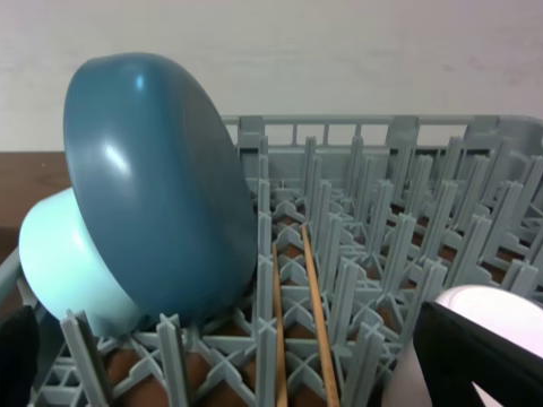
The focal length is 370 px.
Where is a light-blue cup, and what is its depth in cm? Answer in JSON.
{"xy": [71, 282], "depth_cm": 22.4}
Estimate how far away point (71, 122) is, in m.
0.186
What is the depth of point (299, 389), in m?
0.246
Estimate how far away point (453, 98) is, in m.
0.563
